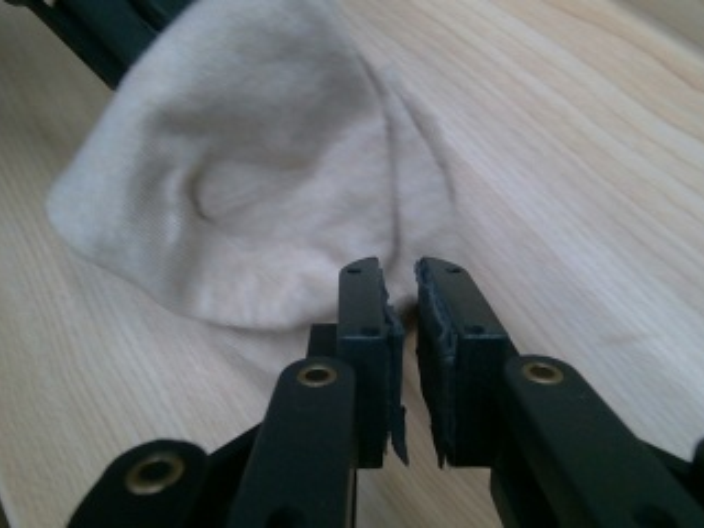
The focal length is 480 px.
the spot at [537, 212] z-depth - 13.5 cm.
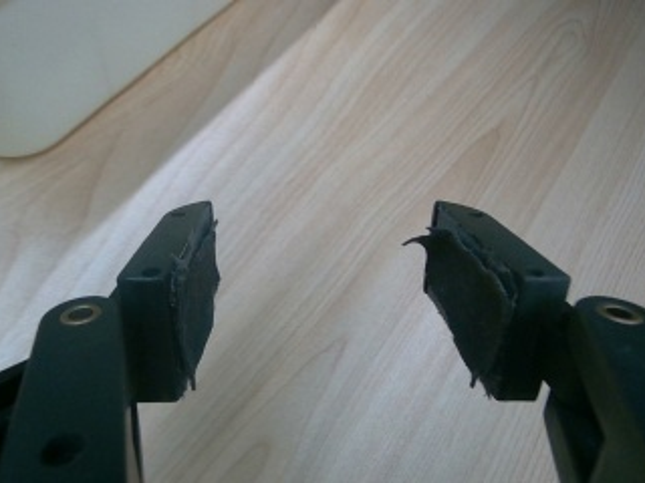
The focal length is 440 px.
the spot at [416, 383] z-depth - 17.6 cm.
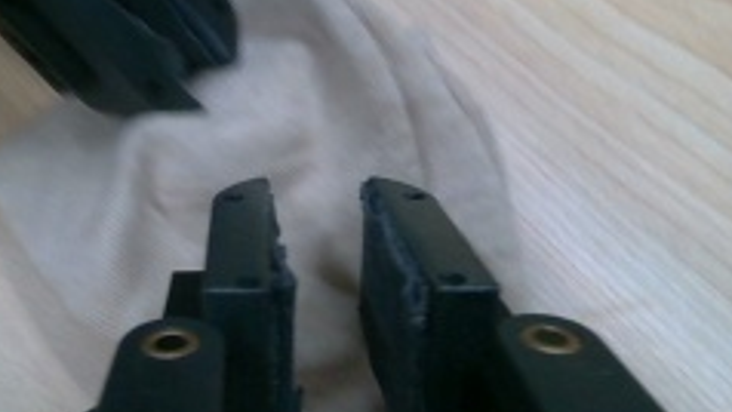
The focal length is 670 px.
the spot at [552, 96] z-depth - 15.4 cm.
